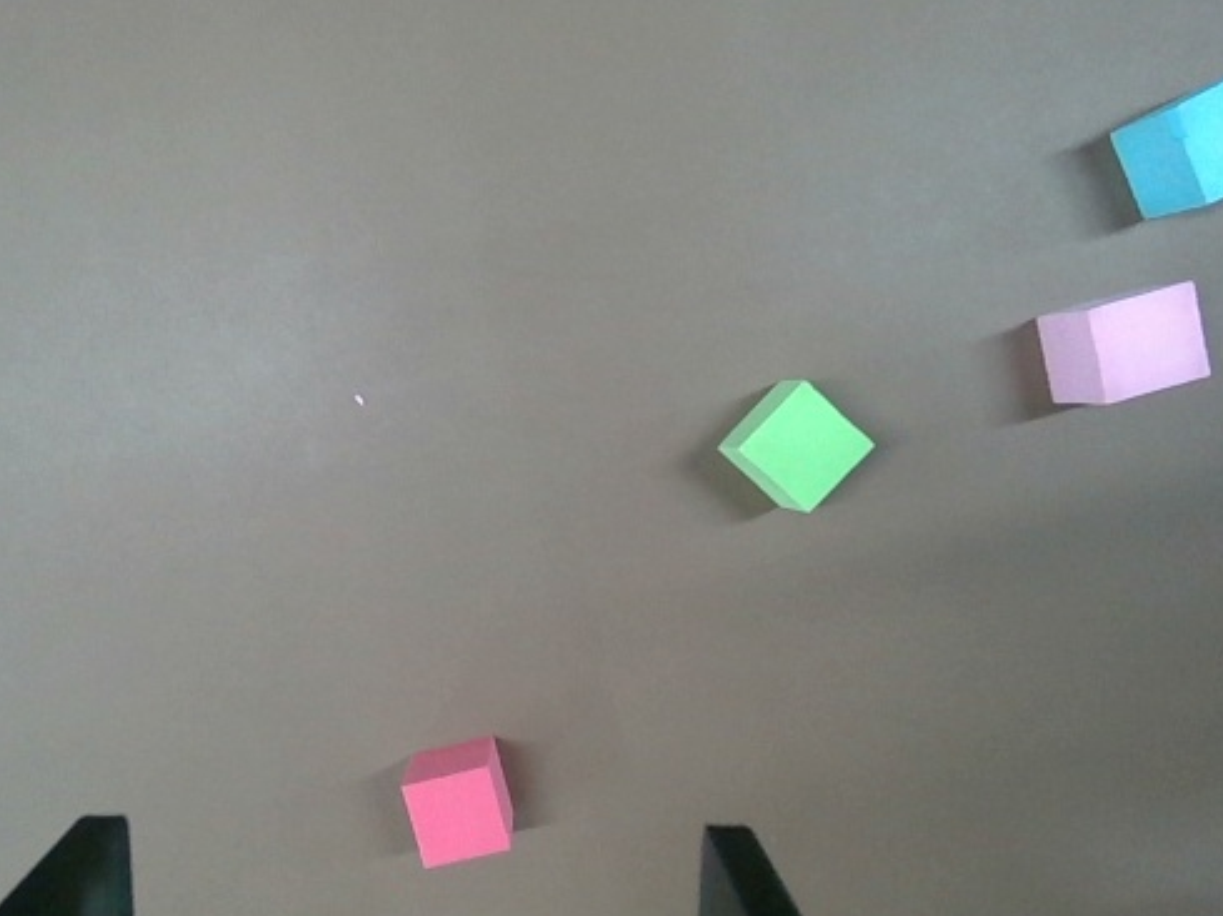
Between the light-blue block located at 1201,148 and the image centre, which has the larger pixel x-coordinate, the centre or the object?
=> The object.
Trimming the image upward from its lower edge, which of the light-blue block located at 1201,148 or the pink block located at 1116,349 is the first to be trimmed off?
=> The pink block.
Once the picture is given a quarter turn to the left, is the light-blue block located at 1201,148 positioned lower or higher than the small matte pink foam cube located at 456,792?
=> Higher.
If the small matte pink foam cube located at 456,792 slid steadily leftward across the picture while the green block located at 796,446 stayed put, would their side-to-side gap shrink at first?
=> No.
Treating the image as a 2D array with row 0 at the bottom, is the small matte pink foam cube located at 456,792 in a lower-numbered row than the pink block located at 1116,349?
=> Yes.
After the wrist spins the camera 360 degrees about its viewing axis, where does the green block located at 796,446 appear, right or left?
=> Right.
